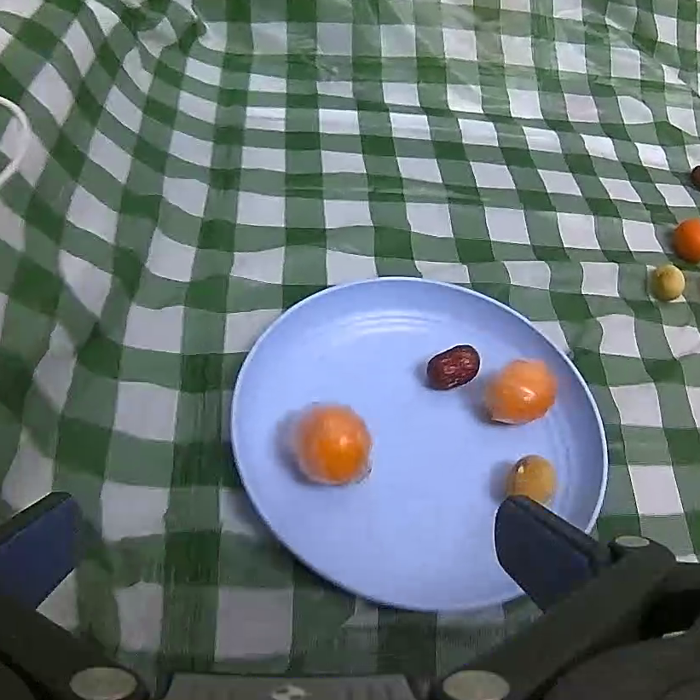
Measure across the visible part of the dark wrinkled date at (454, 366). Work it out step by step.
True span: about 3.1 cm
Edge pixels: (427, 379), (478, 356)
Span in pixels = sqrt((478 - 427)^2 + (379 - 356)^2) = 56 px
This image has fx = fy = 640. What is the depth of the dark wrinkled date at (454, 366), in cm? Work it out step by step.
Distance from the camera = focal length * true span / span in pixels = 640 * 3.1 / 56 = 35.4 cm
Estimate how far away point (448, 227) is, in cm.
44.4
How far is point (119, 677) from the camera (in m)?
0.060
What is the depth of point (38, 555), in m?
0.110
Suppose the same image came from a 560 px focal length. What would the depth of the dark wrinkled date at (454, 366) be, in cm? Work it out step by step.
Distance from the camera = focal length * true span / span in pixels = 560 * 3.1 / 56 = 31.0 cm
